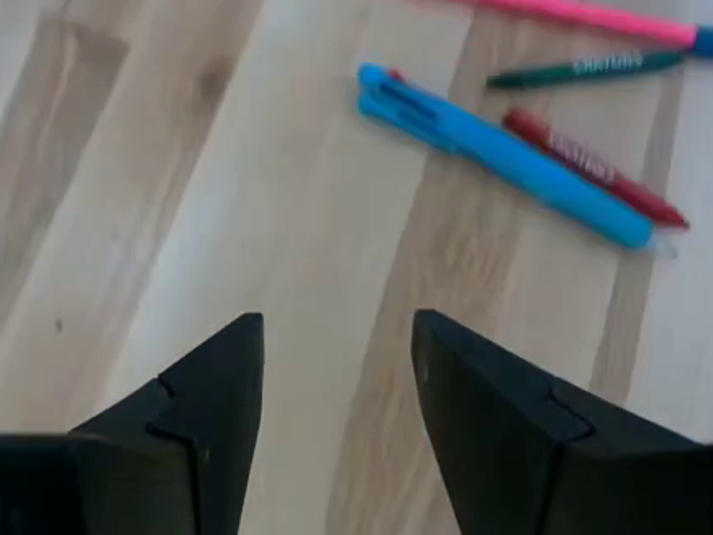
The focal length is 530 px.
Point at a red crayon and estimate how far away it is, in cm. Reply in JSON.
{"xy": [594, 166], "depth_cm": 22.0}
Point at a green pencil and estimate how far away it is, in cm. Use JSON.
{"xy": [585, 63], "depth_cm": 22.5}
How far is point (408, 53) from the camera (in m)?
0.227
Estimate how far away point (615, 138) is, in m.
0.227
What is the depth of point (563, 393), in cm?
6.9
